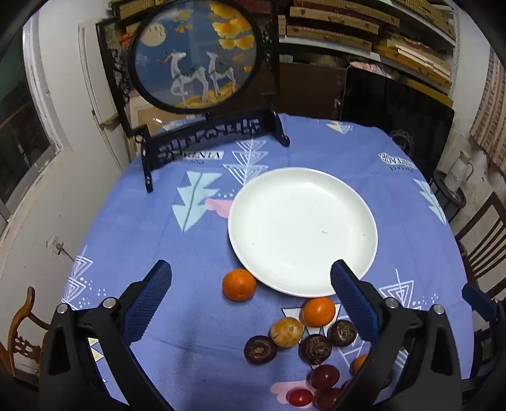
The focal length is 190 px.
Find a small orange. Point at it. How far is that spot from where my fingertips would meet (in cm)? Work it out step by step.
Where the fingertips would meet: at (249, 258), depth ≈ 13.1 cm
Small orange: at (239, 284), depth ≈ 23.5 cm
Forward = object depth - fingertip depth = 23.5 - 13.1 = 10.4 cm
Right of the fingertips ≈ -1.3 cm
Down from the fingertips ≈ 6.3 cm
Straight-line distance = sqrt(forward^2 + right^2 + down^2) = sqrt(10.4^2 + (-1.3)^2 + 6.3^2) = 12.2 cm
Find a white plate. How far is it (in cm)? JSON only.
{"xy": [294, 220], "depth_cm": 33.7}
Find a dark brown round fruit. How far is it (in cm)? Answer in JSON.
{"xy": [261, 350], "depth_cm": 19.4}
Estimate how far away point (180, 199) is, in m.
0.391
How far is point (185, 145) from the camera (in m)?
0.462
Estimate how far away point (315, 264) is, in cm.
28.2
